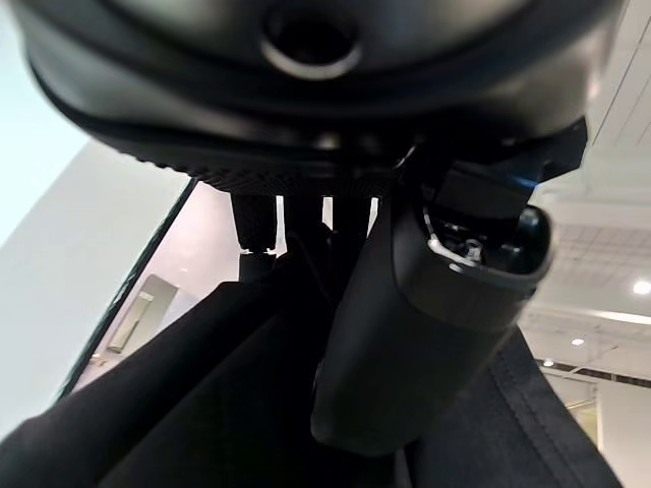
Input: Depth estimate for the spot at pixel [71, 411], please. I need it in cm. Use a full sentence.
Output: In this image, the depth of the spot at pixel [71, 411] is roughly 7.1 cm.
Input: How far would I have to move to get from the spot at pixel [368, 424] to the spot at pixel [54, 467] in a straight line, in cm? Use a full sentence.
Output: In the real scene, the spot at pixel [368, 424] and the spot at pixel [54, 467] are separated by 6.7 cm, point to point.
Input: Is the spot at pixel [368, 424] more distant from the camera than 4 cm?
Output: Yes.
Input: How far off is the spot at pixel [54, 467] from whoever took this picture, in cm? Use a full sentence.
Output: The estimated depth of the spot at pixel [54, 467] from the camera is 6.2 cm.
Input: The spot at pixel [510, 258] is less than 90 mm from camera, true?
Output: Yes.
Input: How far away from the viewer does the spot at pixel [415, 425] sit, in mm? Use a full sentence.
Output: The depth of the spot at pixel [415, 425] is 72 mm.
